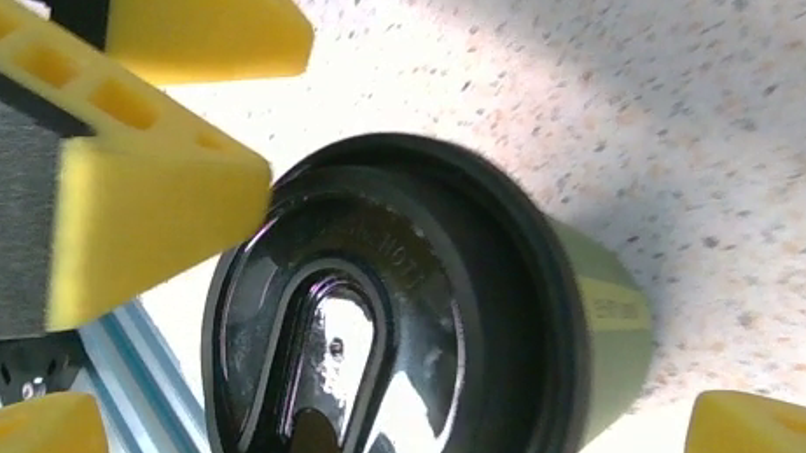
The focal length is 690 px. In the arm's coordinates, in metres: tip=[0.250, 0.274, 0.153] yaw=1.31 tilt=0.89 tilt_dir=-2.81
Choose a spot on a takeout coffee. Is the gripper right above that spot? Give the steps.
Takeout coffee: at (399, 357)
Where the gripper would land: (470, 411)
Gap right in the image ≈ -0.013 m
Gap up in the image ≈ 0.008 m
Image right, in the arm's axes = (cos(yaw), sin(yaw)) = (cos(1.31), sin(1.31)) = (0.258, 0.966)
Image up, in the arm's axes = (-sin(yaw), cos(yaw)) = (-0.966, 0.258)
Move = gap right · image right + gap up · image up = -0.013 · (0.258, 0.966) + 0.008 · (-0.966, 0.258) = (-0.011, -0.010) m
Goal = tip + move = (0.250, 0.274) + (-0.011, -0.010) = (0.239, 0.264) m
Distance to move = √((-0.011)² + (-0.010)²) = 0.015 m
Lined up (within 0.02 m)? 0.015 < 0.02, so yes
